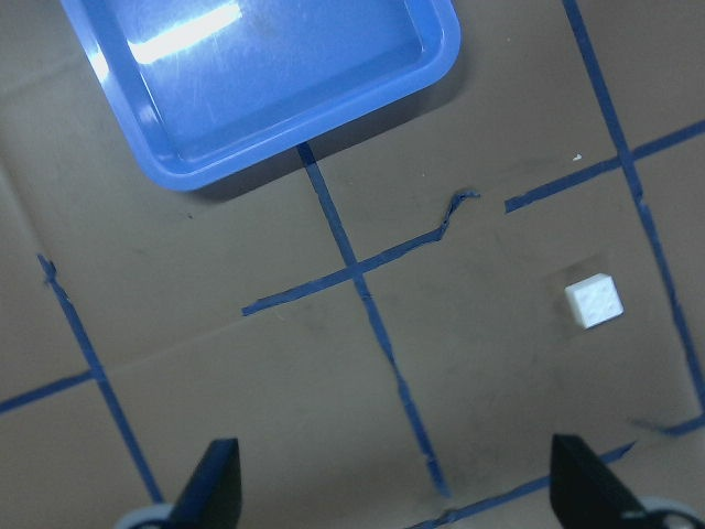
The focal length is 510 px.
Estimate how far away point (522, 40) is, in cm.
41.0
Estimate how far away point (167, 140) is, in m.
0.421
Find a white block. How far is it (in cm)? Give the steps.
Location: (593, 298)
Edge pixels: (585, 279), (602, 320)
Apparent span = √((602 - 585)² + (320 - 279)²) = 44 px
Actual span ≈ 3.6 cm
Depth = focal length · actual span / apparent span = 510 · 3.6 / 44 = 41.7 cm
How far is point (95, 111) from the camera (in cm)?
42.2
